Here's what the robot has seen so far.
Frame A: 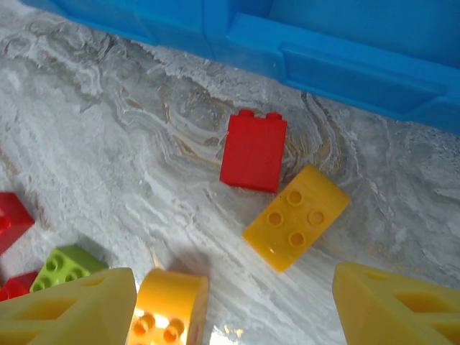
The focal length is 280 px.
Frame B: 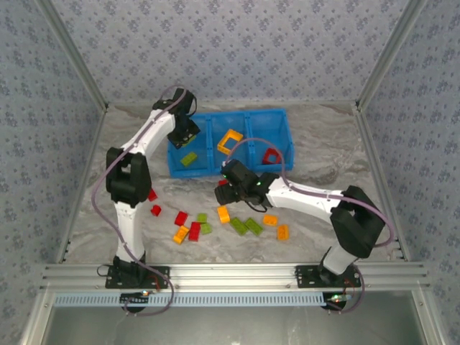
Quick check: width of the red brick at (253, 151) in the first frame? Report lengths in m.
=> approx. 0.032 meters
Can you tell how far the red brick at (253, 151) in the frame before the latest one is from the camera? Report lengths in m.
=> approx. 0.151 meters
